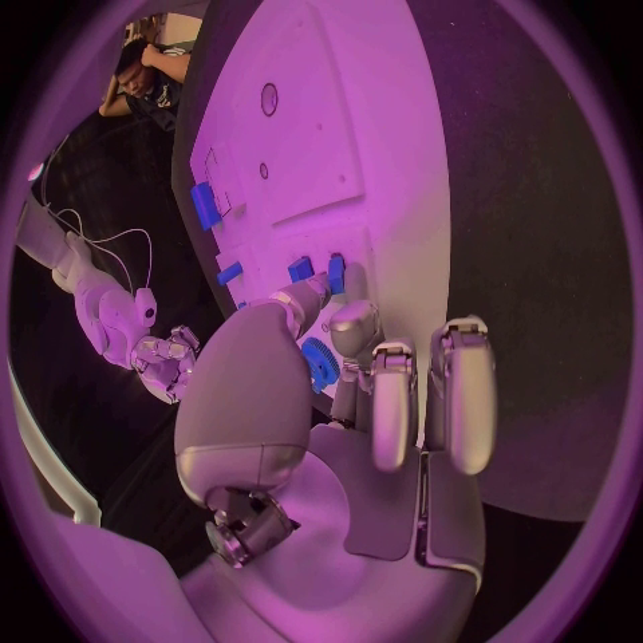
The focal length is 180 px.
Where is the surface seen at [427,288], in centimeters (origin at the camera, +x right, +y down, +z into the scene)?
(7.0, -1.8, 11.2)

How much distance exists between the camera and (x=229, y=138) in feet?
0.482

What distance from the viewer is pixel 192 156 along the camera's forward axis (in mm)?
221

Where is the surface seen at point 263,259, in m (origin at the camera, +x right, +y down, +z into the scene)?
(-0.079, -0.065, 0.221)

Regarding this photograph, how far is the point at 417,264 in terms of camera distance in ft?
0.358

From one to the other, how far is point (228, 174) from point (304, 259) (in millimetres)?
131

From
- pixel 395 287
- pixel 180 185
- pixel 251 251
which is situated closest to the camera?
pixel 395 287

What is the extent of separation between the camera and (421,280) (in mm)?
112

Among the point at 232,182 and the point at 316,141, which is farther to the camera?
the point at 232,182

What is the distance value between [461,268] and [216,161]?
9.64 inches

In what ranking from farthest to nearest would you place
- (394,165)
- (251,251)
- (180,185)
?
(180,185) → (251,251) → (394,165)

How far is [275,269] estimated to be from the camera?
0.693ft

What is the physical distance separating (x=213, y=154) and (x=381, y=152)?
0.602 ft

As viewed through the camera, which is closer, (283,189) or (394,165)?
(394,165)

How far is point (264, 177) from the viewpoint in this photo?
0.143 m

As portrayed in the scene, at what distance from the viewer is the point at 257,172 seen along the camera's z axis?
146 millimetres

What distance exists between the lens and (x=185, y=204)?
0.368 meters

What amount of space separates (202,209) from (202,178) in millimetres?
60

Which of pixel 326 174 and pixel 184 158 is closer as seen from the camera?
pixel 326 174

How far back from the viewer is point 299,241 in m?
0.157

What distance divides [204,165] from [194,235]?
0.279 meters

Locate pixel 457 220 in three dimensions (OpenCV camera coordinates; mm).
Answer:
(75, -46, 81)
